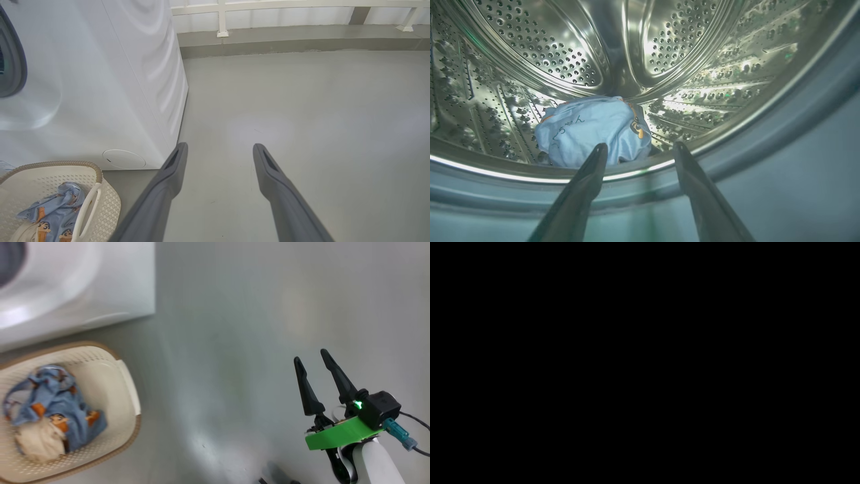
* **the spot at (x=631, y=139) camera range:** 177 millimeters
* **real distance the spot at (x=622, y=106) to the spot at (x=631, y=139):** 38 millimeters
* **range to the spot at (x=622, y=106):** 187 millimeters
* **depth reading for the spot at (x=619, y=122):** 180 millimeters
